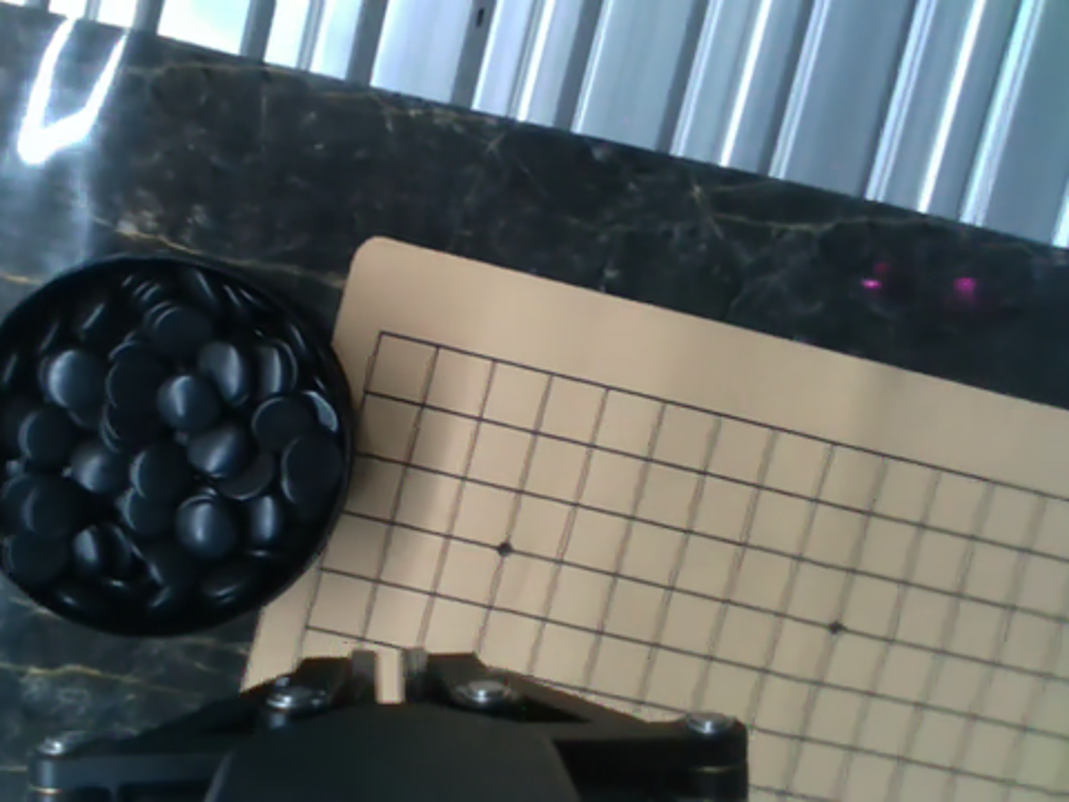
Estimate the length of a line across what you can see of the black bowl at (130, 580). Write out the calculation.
True size ≈ 12.6 cm
Opposite edges: (155, 257), (155, 636)
Size in the image = 636 − 257 = 379 px
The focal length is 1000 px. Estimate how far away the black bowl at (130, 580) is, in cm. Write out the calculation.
Distance = focal length × true size / size in the image = 1000 × 12.6 / 379 = 33.2 cm
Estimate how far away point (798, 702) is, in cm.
40.4
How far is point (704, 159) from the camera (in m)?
0.384
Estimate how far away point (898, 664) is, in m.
0.405
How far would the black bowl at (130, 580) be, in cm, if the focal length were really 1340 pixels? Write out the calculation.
Distance = focal length × true size / size in the image = 1340 × 12.6 / 379 = 44.5 cm
